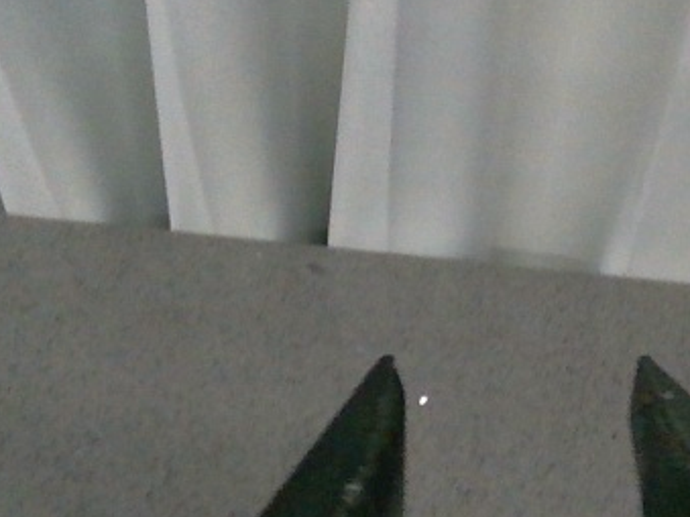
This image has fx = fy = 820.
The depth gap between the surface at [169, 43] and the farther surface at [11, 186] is 0.123 m.
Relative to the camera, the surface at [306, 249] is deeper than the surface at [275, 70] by 0.081 m.
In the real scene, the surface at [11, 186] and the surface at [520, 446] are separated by 0.418 m, point to point.
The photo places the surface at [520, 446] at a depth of 0.449 m.
